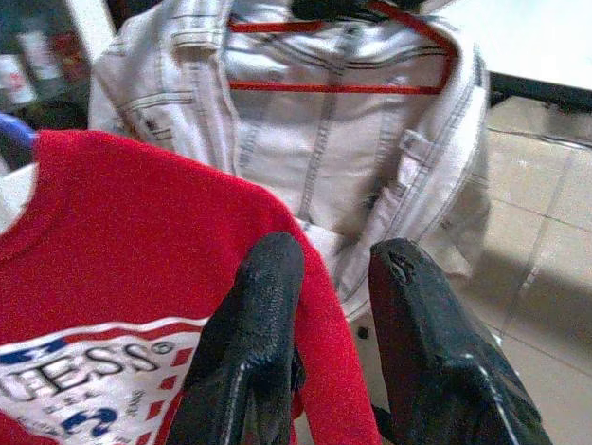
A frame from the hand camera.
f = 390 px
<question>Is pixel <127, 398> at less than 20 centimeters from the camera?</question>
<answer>No</answer>
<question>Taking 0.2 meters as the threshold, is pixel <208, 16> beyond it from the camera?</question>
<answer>Yes</answer>
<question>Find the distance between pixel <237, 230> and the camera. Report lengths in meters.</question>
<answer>0.178 meters</answer>
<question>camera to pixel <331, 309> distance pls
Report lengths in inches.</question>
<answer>6.9 inches</answer>
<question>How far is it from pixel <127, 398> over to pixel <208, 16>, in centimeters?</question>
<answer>26.3 centimeters</answer>
